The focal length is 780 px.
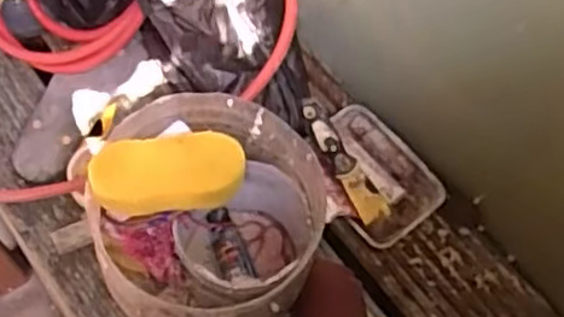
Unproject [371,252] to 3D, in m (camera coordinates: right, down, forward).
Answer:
(0.111, 0.120, 1.008)

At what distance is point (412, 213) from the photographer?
1.00m

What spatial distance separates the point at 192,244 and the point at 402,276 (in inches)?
10.53

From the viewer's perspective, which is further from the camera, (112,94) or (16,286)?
(16,286)

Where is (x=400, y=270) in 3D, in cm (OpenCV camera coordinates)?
(14.6, 14.1, 100.1)

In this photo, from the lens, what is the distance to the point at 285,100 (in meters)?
1.01

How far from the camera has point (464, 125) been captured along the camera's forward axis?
0.98 m

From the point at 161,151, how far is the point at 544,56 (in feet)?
1.26

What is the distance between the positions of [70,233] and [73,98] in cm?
18.6

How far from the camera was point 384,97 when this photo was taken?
107.5 centimetres

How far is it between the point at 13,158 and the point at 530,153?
636 millimetres

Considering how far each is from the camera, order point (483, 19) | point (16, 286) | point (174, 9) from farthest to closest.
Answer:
point (16, 286), point (174, 9), point (483, 19)

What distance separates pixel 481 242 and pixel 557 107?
0.25 meters

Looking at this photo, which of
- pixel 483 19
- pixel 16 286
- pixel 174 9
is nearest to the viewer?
pixel 483 19

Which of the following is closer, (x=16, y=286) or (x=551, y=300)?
(x=551, y=300)

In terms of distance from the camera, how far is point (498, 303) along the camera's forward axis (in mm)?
990

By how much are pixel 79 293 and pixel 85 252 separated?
0.172ft

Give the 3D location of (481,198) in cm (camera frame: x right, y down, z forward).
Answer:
(24.3, 5.1, 100.8)

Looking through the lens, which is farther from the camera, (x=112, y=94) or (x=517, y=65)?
(x=112, y=94)

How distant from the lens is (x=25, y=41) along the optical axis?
1096 mm

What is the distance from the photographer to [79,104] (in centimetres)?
102.9

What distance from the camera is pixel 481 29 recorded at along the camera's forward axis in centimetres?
84.7

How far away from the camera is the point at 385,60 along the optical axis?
1.02 metres
